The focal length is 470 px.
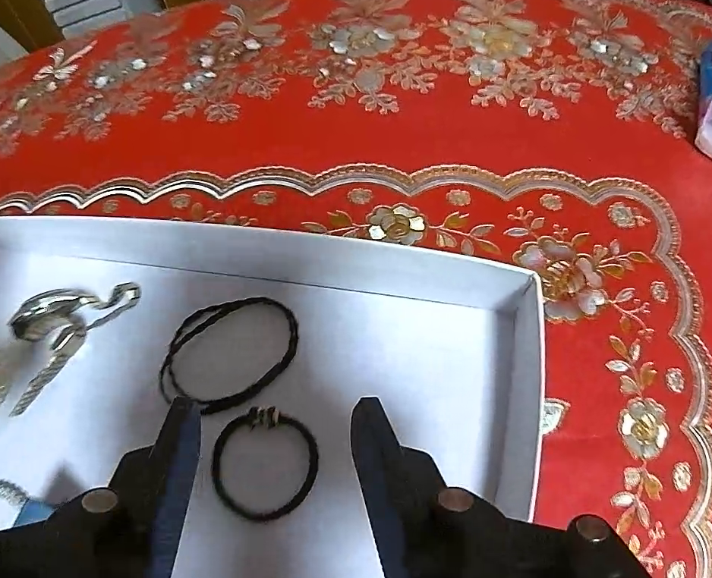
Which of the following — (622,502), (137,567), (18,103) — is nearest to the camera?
(137,567)

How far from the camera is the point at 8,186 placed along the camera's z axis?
0.28 metres

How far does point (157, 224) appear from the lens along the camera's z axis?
0.670 ft

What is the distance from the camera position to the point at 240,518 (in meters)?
0.17

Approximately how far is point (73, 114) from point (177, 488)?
1.168ft

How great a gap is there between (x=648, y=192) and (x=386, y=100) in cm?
17.2

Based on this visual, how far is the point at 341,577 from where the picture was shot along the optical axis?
0.16 meters

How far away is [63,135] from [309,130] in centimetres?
20.5

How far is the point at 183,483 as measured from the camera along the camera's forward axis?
90 millimetres

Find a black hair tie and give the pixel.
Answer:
[263,471]

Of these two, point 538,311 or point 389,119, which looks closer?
point 538,311

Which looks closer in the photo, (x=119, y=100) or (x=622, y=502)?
(x=622, y=502)

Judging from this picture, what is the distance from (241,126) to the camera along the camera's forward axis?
11.05 inches

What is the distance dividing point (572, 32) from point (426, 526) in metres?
0.38

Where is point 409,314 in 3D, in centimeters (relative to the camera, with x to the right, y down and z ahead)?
(2.4, 1.1, 20.8)

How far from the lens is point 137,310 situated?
0.716 ft

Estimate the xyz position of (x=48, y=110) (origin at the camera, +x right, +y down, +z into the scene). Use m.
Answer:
(-0.265, -0.163, 0.327)

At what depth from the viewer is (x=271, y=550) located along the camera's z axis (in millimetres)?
162
